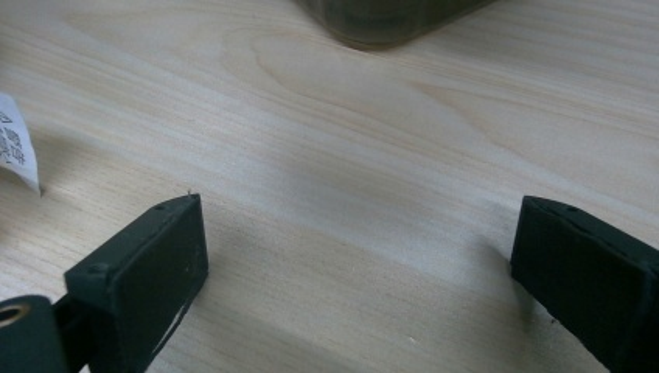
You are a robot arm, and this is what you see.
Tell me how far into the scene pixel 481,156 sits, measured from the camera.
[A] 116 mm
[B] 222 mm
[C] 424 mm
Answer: [A]
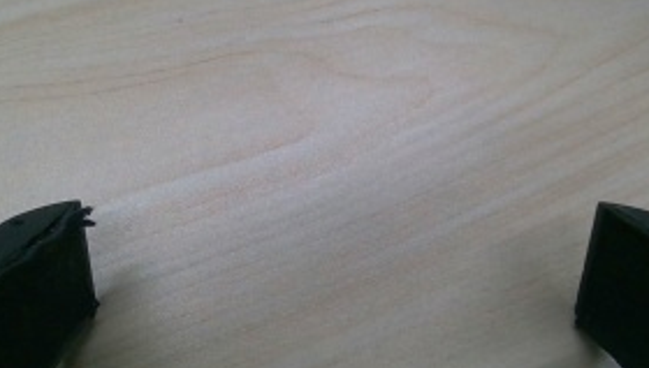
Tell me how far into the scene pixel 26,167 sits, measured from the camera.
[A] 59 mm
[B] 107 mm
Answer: [B]
